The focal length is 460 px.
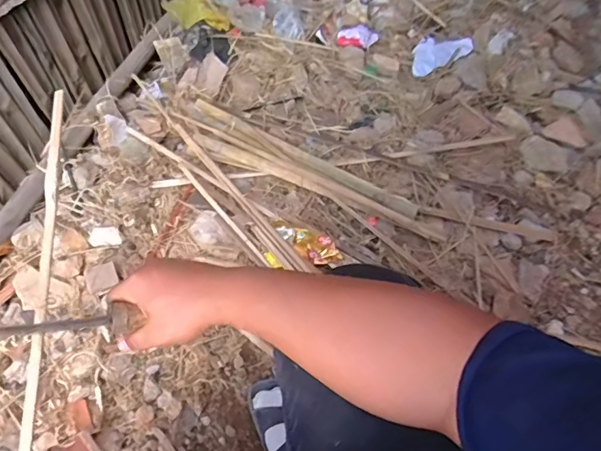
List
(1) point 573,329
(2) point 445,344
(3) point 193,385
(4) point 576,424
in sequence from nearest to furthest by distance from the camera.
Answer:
(4) point 576,424, (2) point 445,344, (3) point 193,385, (1) point 573,329

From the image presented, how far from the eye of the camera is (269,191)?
3.303ft

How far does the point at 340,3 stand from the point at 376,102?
1.201ft

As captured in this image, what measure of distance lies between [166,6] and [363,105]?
61.8 centimetres

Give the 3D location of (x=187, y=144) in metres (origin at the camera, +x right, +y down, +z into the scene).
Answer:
(-0.261, -0.183, 1.049)

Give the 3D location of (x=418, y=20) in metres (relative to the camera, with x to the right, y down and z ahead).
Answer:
(0.322, -0.567, 1.323)

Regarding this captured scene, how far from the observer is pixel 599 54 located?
1.28m

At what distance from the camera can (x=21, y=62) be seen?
0.85m

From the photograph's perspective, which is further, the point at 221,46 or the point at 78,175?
the point at 221,46

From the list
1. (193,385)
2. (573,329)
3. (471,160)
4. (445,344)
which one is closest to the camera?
(445,344)

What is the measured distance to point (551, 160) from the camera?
106.9 centimetres

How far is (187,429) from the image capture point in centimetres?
76.5

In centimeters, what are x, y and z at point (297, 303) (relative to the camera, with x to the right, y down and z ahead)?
(-0.4, 6.6, 39.0)

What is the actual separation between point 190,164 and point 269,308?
2.222 feet

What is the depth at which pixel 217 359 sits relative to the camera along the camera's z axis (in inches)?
32.44

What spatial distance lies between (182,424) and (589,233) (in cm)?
88.6

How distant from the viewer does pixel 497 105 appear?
3.825 feet

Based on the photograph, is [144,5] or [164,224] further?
[144,5]

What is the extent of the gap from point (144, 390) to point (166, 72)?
31.48 inches

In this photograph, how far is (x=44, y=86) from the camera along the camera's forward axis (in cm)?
91.0

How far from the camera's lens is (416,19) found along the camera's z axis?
52.10 inches

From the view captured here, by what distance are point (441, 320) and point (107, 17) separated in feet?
3.42

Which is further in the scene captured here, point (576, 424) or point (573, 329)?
point (573, 329)
